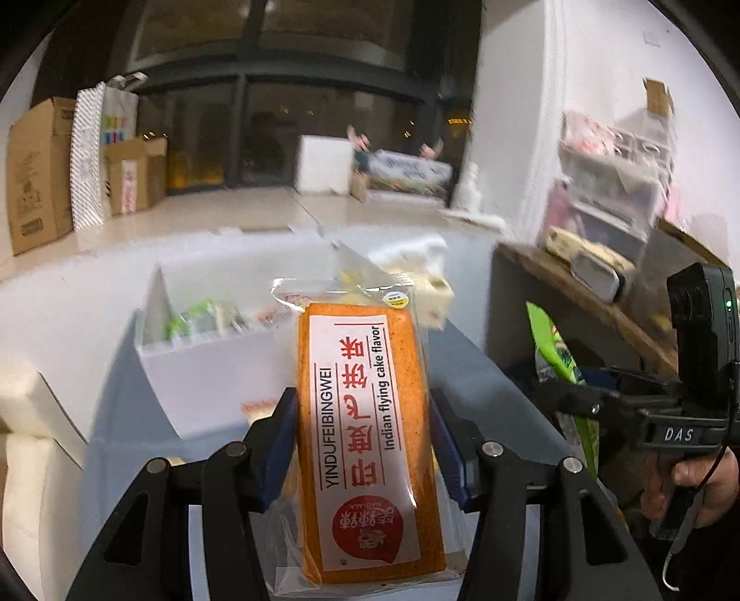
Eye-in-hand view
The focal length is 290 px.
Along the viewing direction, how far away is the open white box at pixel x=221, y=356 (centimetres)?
about 21.7 cm
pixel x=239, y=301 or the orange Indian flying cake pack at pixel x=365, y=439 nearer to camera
the orange Indian flying cake pack at pixel x=365, y=439
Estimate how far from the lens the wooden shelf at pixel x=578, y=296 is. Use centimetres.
about 47.4 cm
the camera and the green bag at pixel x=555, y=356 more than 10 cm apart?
yep
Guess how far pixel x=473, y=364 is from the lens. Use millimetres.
about 415 mm
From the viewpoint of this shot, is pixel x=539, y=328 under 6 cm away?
nope
